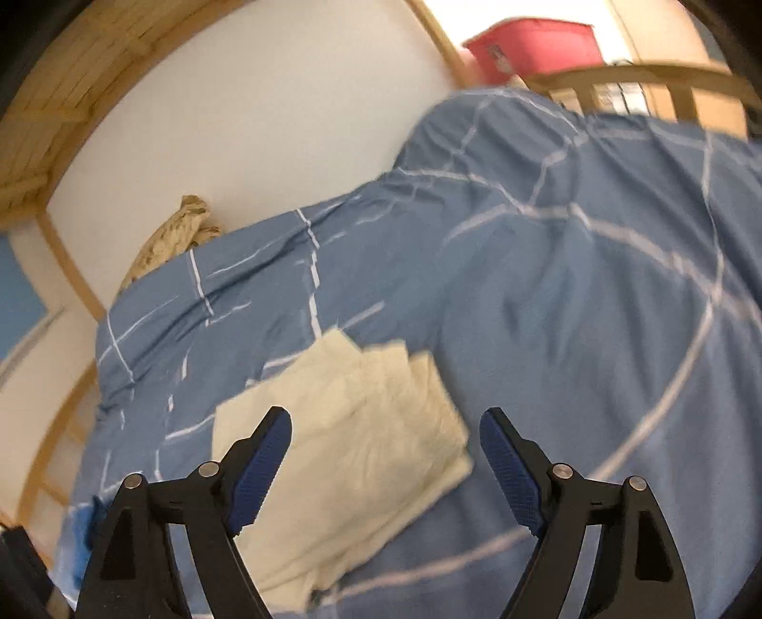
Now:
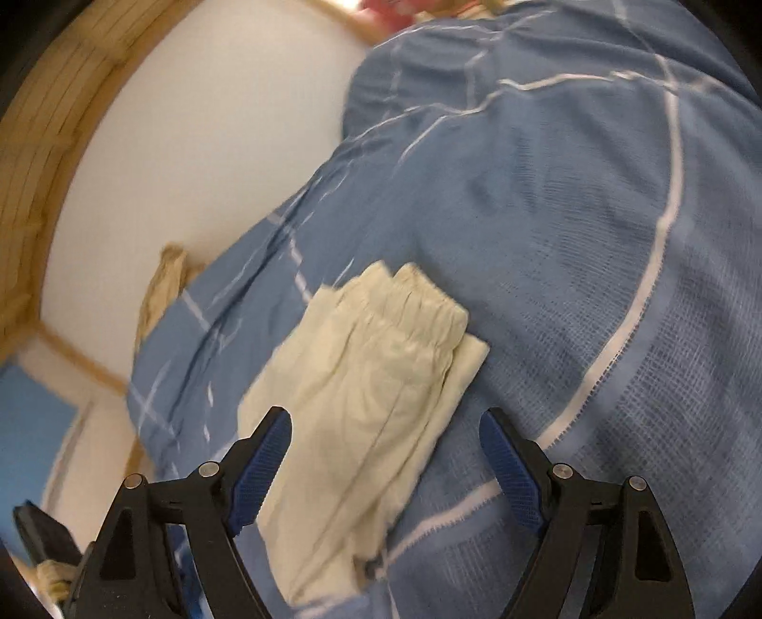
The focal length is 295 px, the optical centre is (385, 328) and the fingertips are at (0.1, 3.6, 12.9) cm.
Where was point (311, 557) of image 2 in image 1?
[278, 571]
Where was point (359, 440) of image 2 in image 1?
[346, 500]
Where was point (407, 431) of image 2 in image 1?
[388, 508]
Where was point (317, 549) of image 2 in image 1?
[286, 568]
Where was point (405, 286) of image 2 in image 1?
[423, 390]
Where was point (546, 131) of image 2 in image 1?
[591, 289]
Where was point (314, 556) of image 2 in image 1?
[281, 571]
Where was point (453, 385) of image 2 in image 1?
[434, 490]
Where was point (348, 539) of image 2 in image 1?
[313, 571]
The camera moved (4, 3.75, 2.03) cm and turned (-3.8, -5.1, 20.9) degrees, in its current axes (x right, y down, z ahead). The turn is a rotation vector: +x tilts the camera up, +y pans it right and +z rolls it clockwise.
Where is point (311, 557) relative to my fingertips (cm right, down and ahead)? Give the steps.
Match in image 1: (278, 571)
Lens distortion: too large to triangulate
Estimated depth ≈ 11.7 cm
Right of the camera ≈ -3.9 cm
Down from the camera ≈ 12.2 cm
Offset = (right, down, depth) − fingertips = (-3.9, 12.2, 11.7) − (0.1, 3.6, 12.9) = (-4.0, 8.6, -1.2) cm
Between the fingers? no
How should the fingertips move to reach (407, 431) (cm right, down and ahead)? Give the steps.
Match in image 1: (388, 508)
Lens distortion: too large to triangulate
Estimated depth ≈ 12.9 cm
Right of the camera ≈ 1.0 cm
Down from the camera ≈ 4.7 cm
Offset = (right, down, depth) − fingertips = (1.0, 4.7, 12.9) − (0.1, 3.6, 12.9) = (0.9, 1.1, 0.0) cm
Between the fingers? maybe
